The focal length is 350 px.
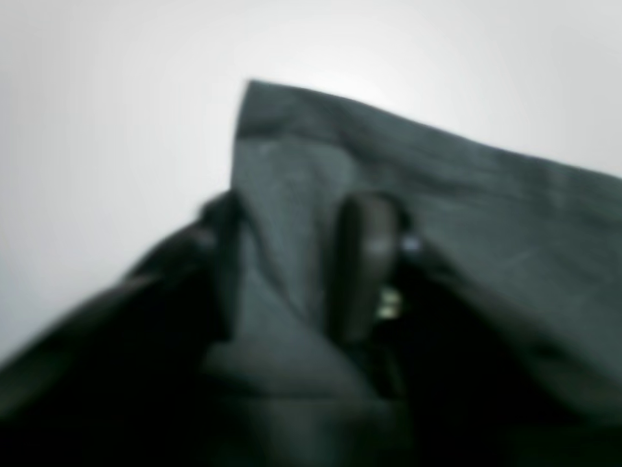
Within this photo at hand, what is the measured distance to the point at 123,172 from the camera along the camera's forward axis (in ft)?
0.398

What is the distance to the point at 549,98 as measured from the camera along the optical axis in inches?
5.28

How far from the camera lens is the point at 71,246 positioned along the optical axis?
120 mm

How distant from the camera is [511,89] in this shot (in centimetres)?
13.3

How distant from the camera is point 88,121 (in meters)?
0.118

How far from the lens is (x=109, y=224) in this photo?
0.121m
